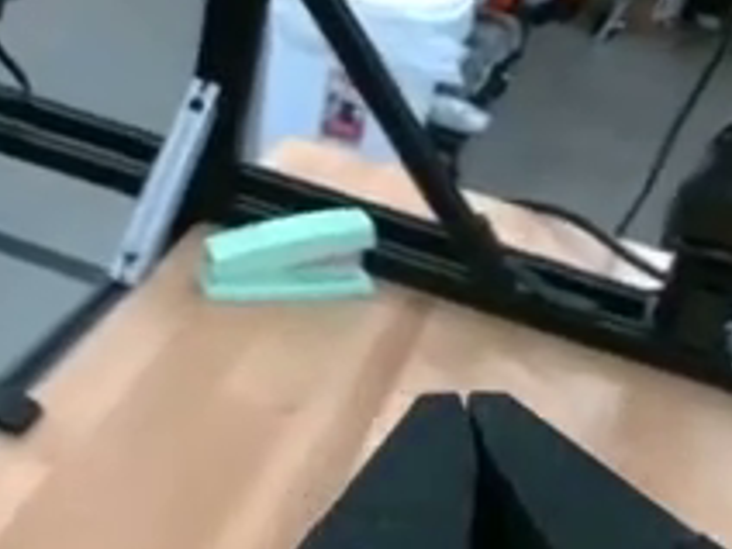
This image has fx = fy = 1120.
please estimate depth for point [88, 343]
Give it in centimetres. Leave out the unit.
66.8
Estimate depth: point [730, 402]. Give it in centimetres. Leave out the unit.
75.9
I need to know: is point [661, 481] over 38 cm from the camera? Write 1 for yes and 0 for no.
1
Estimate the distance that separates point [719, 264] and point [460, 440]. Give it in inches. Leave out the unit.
27.3
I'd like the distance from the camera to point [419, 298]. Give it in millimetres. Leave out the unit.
795
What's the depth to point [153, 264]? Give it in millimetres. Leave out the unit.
758
